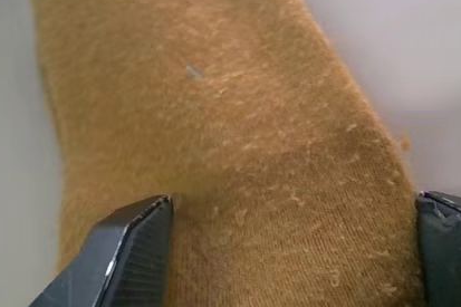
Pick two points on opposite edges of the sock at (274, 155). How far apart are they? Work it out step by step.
True size ~ 8.1 cm
Opposite edges: (63, 187), (390, 138)
Apparent size = sqrt((390 - 63)**2 + (187 - 138)**2) = 331 px
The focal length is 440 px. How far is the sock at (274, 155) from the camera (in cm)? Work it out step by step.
Depth = focal length * true size / apparent size = 440 * 8.1 / 331 = 10.8 cm
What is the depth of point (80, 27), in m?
0.114
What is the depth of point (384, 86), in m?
0.110
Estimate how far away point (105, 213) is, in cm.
10.6
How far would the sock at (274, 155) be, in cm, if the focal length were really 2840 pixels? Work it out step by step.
Depth = focal length * true size / apparent size = 2840 * 8.1 / 331 = 69.5 cm
